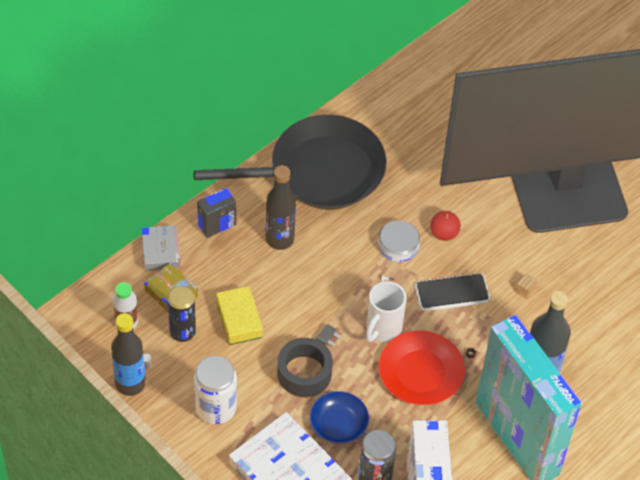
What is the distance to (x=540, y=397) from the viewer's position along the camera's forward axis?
3.44 m

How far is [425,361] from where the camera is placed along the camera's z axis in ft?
12.43

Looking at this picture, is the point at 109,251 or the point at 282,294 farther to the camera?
the point at 109,251

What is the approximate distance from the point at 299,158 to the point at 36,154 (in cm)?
112.0

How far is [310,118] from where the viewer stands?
160.03 inches

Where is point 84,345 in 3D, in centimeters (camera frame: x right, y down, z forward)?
(-46.4, 20.8, 378.5)

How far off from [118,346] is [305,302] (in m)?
0.44

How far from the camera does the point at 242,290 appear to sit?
3827 millimetres

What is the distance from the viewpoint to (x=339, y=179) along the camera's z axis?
4.03 m

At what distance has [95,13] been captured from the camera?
5210 mm

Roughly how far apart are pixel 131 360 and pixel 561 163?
978 mm

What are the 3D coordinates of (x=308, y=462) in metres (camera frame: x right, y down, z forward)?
(-0.022, 0.419, 3.621)

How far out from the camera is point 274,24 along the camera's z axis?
5211mm

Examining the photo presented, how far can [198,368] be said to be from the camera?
3.61 metres

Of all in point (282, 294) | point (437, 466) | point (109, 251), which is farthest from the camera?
point (109, 251)

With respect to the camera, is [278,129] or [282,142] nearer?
[282,142]

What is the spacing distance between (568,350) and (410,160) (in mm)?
551

